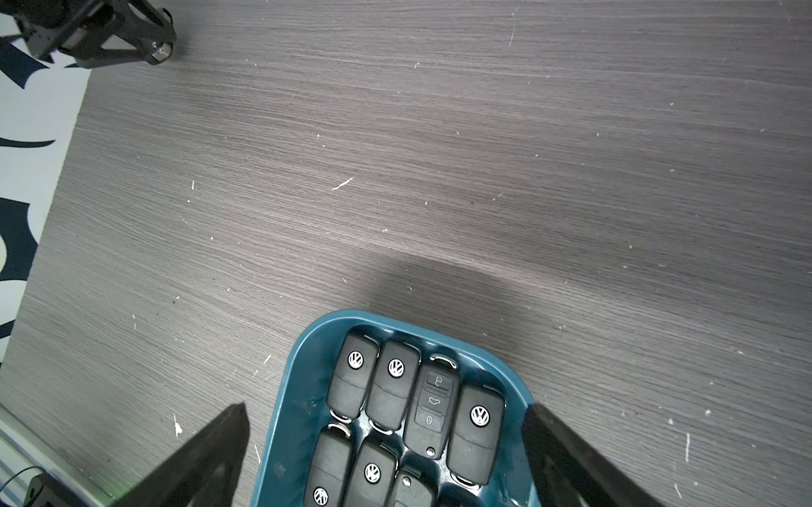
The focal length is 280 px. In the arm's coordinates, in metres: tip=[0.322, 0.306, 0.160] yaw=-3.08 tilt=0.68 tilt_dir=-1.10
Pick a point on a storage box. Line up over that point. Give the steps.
Storage box: pixel (299, 395)
Going straight down, the gripper lands at: (446, 355)
Offset right in the picture ~ -0.103 m
Offset up in the picture ~ -0.029 m
Picture right, in the arm's axes = (cos(yaw), sin(yaw)) = (cos(-3.08), sin(-3.08)) = (-0.998, -0.062)
Picture up, in the arm's axes = (-sin(yaw), cos(yaw)) = (0.062, -0.998)
Move = offset right * picture right + offset up * picture up = -0.103 * (-0.998, -0.062) + (-0.029) * (0.062, -0.998) = (0.101, 0.035) m
Goal = tip + move = (0.322, 0.306) + (0.101, 0.035) = (0.423, 0.341) m
Length of the move = sqrt(0.101**2 + 0.035**2) = 0.107 m
Already lined up (within 0.02 m)? 0.107 >= 0.02, so no
